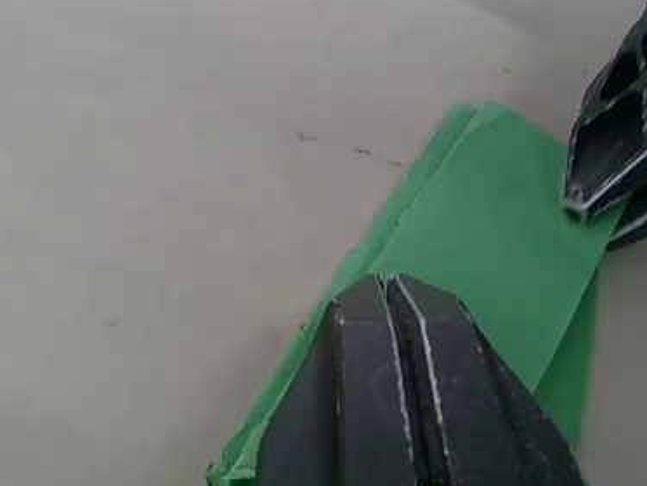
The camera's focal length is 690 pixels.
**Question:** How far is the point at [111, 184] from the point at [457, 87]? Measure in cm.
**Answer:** 8.7cm.

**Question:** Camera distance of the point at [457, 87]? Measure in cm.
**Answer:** 16.8cm.

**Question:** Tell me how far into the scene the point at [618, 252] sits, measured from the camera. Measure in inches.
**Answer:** 5.6in.

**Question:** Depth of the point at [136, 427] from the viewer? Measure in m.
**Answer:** 0.099m.

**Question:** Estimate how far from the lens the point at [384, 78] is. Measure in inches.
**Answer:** 6.5in.

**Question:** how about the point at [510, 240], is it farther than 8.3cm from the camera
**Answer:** Yes.

